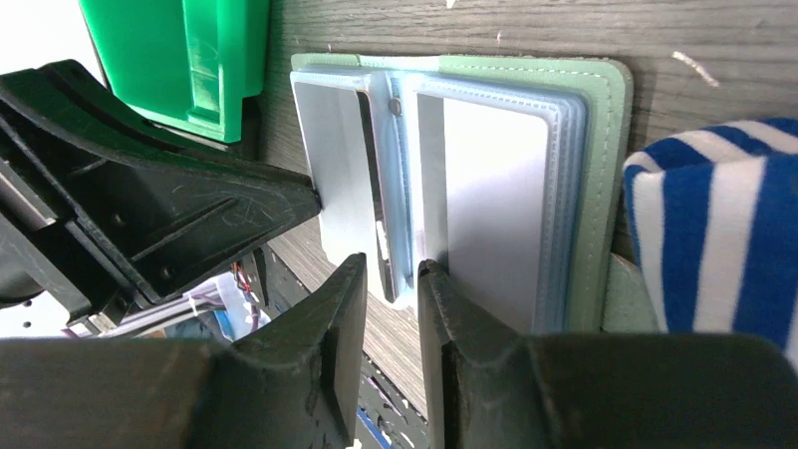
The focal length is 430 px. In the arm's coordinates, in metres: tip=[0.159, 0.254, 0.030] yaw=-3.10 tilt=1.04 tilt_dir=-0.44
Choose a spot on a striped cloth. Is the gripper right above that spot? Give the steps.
Striped cloth: pixel (725, 195)
Going straight down, the gripper lands at: (437, 249)
Gap right in the picture ≈ 0.088 m
Gap up in the picture ≈ 0.060 m
Picture right, in the arm's axes = (cos(yaw), sin(yaw)) = (cos(-3.10), sin(-3.10)) = (-0.999, -0.042)
Picture up, in the arm's axes = (-sin(yaw), cos(yaw)) = (0.042, -0.999)
Move = gap right × picture right + gap up × picture up = 0.088 × (-0.999, -0.042) + 0.060 × (0.042, -0.999) = (-0.085, -0.064) m
Goal = tip + move = (0.159, 0.254) + (-0.085, -0.064) = (0.074, 0.190) m
Length of the move = √((-0.085)² + (-0.064)²) = 0.106 m
Lined up (within 0.02 m)? 0.106 ≥ 0.02, so no
